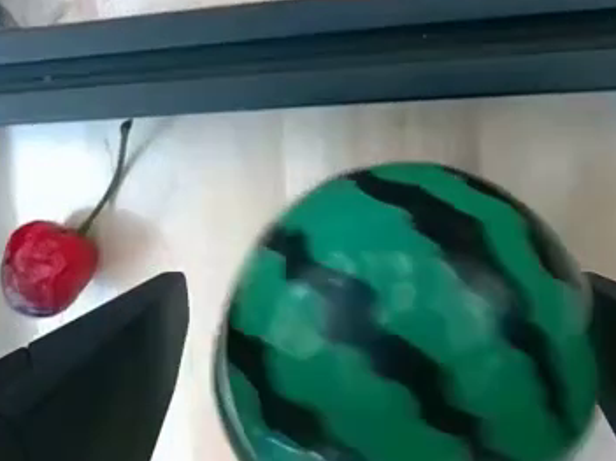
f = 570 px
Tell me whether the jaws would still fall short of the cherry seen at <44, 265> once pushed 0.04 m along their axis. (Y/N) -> N.
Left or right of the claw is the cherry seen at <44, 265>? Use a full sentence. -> In the photo, the cherry seen at <44, 265> is found to the left of the gripper.
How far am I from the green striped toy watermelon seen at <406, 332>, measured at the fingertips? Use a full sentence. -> The gap from the gripper tips to the green striped toy watermelon seen at <406, 332> is around 0.036 m.
